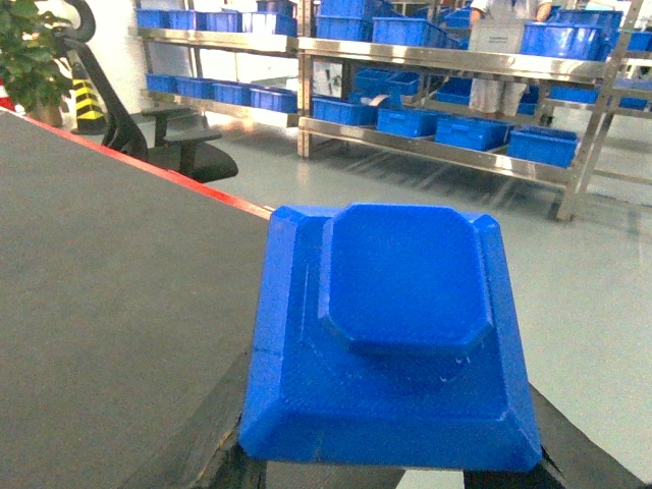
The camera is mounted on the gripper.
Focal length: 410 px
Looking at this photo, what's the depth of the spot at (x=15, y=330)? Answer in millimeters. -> Estimated at 408 mm.
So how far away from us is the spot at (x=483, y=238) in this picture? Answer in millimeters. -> The camera is 77 mm from the spot at (x=483, y=238).
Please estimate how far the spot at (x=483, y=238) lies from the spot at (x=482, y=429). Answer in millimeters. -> Best guess: 34 mm.
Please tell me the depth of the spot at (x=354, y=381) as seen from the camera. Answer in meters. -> 0.063 m.
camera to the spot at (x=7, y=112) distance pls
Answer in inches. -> Depth: 45.7 in.
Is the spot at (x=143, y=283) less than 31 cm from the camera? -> nope
